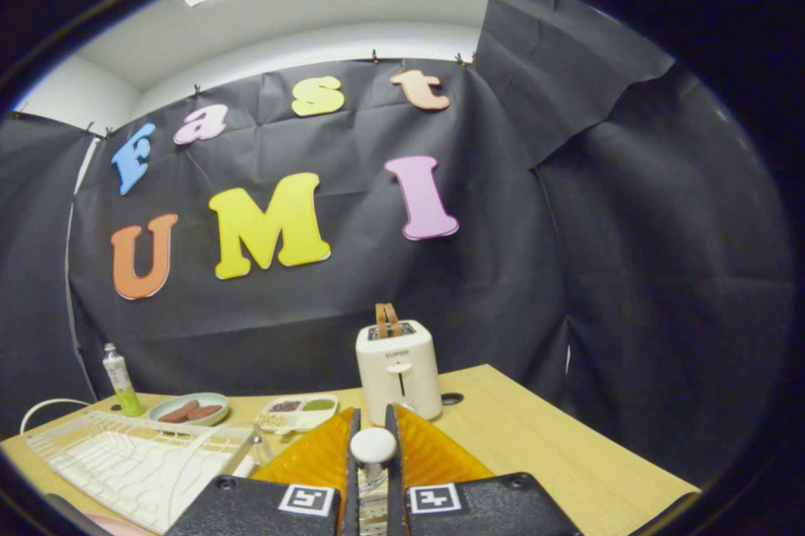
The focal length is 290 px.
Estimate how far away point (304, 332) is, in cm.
73.2
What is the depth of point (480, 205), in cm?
75.6
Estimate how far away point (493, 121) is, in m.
0.741
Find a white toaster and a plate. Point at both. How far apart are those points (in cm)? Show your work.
White toaster: at (396, 358), depth ≈ 39.0 cm
Plate: at (207, 398), depth ≈ 59.4 cm
Difference across the image ≈ 49.6 cm
Depth difference = 59.4 − 39.0 = 20.4 cm
Total distance = √(difference across the image² + depth difference²) = √(49.6² + 20.4²) = 53.6 cm
